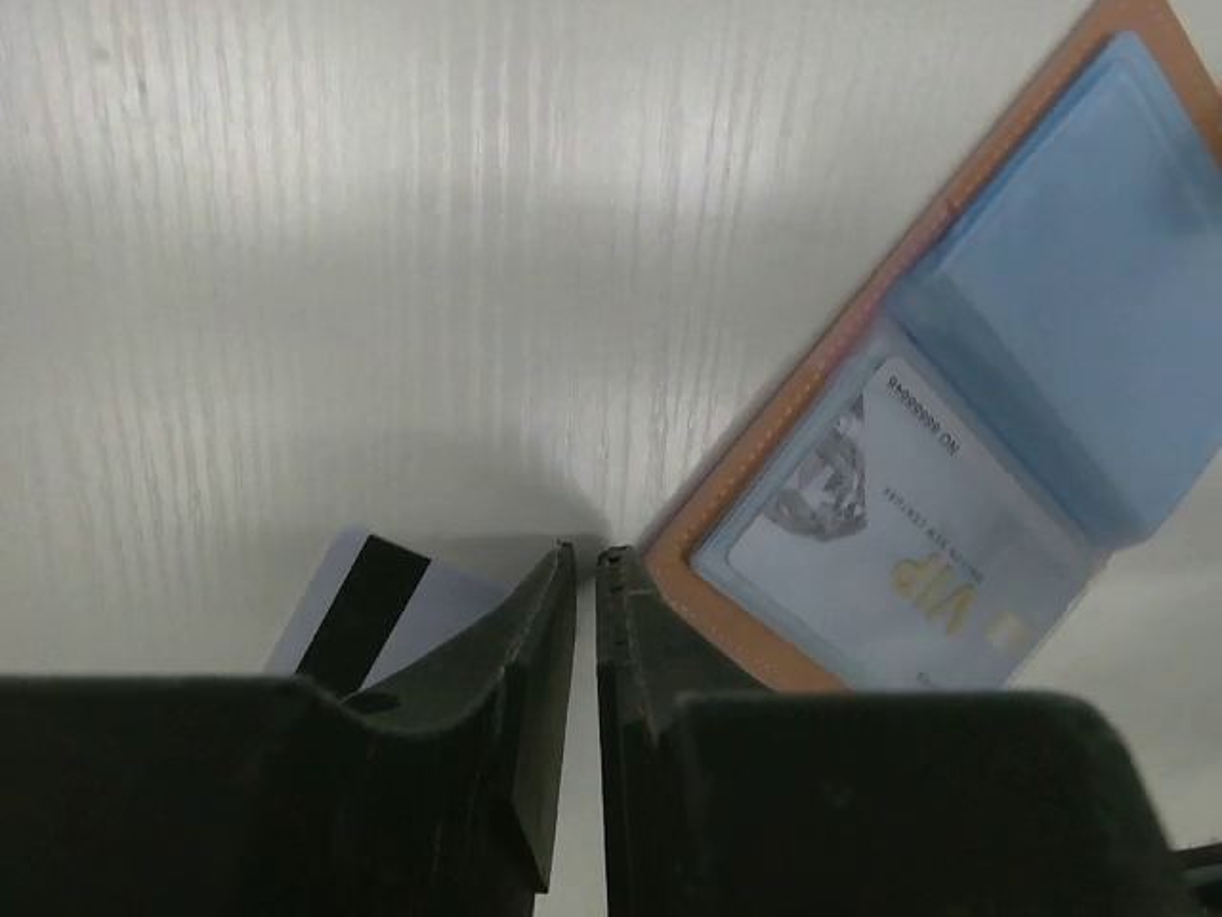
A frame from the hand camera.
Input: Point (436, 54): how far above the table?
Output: 0.0 inches
